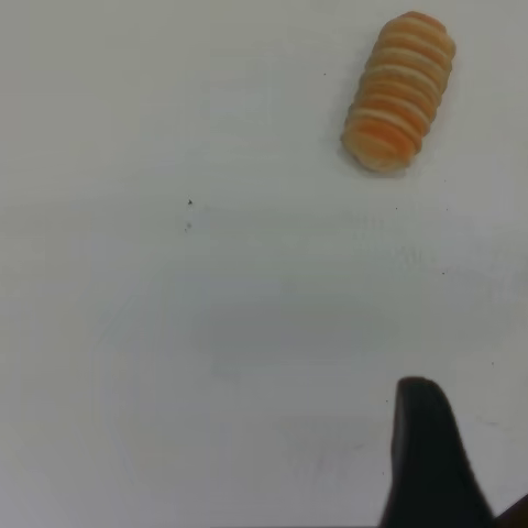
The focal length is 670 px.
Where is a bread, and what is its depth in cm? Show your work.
Pixel: (408, 65)
Edges: (360, 78), (437, 106)
Size in the image = √((437 - 360)² + (106 - 78)²) = 82 px
Physical size ≈ 6.2 cm
Distance from the camera = focal length · physical size / size in the image = 670 · 6.2 / 82 = 50.7 cm
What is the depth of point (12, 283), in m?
0.469
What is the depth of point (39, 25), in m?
0.578
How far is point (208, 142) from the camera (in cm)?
52.4
